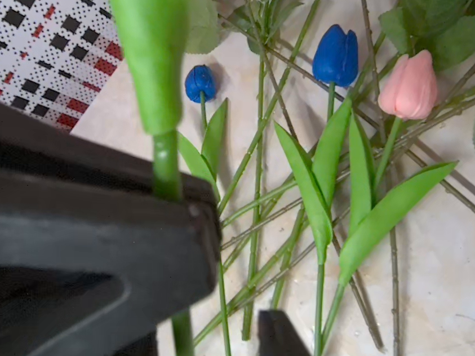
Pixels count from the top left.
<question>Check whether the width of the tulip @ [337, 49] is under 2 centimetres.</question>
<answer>No</answer>
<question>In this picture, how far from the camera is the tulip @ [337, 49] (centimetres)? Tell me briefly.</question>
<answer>The distance between the lens and the tulip @ [337, 49] is 30 centimetres.</answer>
